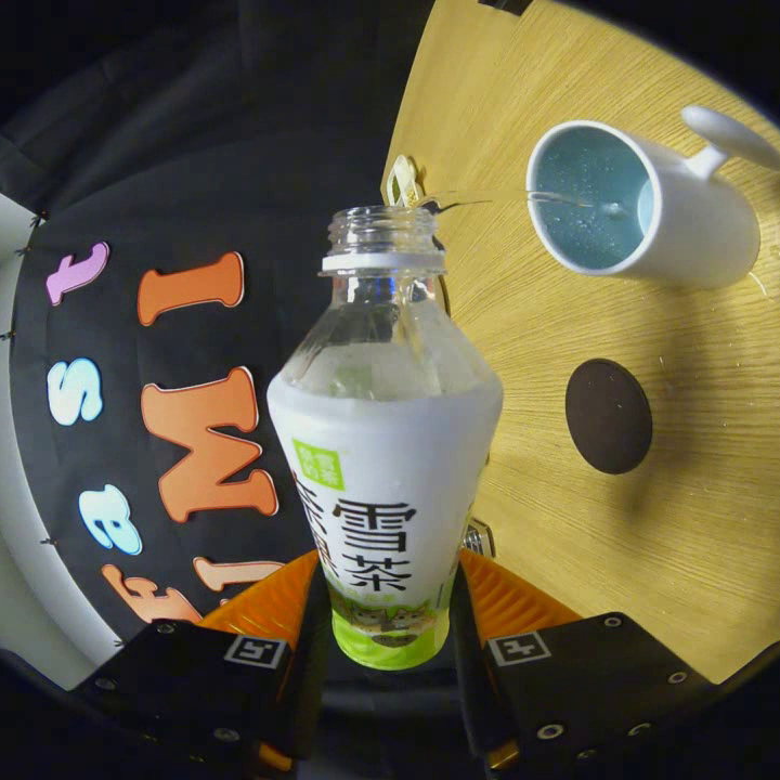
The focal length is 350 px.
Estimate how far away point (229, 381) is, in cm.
73.5
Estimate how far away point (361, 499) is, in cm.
7.9
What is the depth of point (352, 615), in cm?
10.7
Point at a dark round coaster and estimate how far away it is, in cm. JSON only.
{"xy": [603, 402], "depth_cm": 25.1}
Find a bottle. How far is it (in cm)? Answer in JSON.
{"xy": [382, 397], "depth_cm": 7.0}
